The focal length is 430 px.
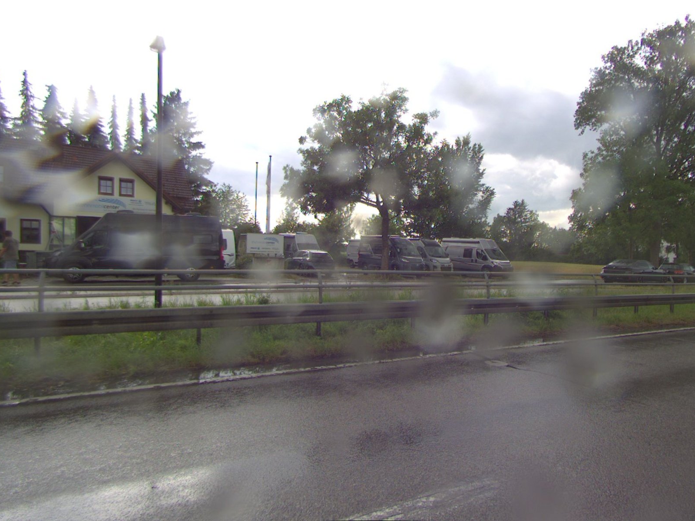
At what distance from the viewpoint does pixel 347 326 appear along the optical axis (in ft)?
27.7

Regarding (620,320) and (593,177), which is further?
(593,177)

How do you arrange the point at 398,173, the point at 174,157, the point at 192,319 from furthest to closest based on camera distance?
the point at 174,157, the point at 398,173, the point at 192,319

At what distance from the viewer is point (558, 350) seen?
9.66 metres

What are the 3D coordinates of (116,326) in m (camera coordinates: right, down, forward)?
(-3.12, 0.86, 6.01)

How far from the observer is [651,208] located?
35899 millimetres

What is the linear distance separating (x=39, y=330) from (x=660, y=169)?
44.4 meters

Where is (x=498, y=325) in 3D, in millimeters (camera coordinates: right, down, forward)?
(3266, 1353, 9050)

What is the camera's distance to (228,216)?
6252cm

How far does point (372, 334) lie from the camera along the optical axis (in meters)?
7.80

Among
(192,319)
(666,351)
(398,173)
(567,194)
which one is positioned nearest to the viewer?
(192,319)

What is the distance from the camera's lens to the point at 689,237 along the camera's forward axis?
45003 mm

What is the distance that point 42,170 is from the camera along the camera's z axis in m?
28.3

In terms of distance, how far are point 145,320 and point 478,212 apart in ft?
127

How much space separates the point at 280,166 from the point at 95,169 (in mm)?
12911

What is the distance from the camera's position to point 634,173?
39.7m

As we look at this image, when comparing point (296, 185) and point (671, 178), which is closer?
point (296, 185)

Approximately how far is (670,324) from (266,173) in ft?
65.3

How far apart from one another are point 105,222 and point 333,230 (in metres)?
46.8

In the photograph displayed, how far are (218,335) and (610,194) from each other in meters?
39.8

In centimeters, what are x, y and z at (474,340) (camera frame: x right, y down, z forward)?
(244, 147, 805)

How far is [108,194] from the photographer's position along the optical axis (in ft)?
93.7

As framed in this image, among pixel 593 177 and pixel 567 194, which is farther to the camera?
pixel 567 194
